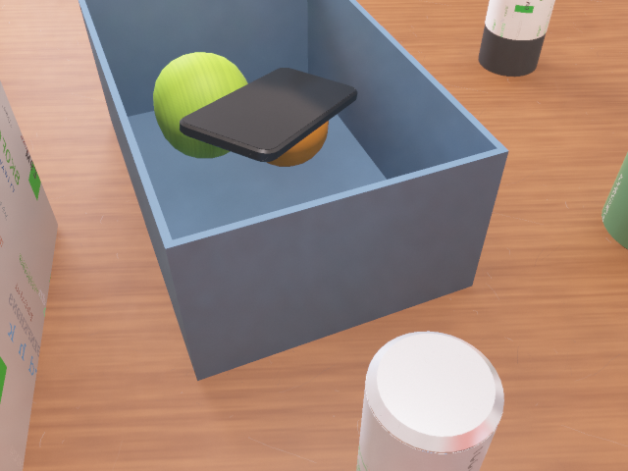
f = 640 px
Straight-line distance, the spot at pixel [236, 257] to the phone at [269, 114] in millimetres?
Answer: 122 mm.
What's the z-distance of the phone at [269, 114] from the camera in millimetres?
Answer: 418 mm.
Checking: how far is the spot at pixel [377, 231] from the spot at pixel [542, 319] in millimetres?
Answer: 146 mm.
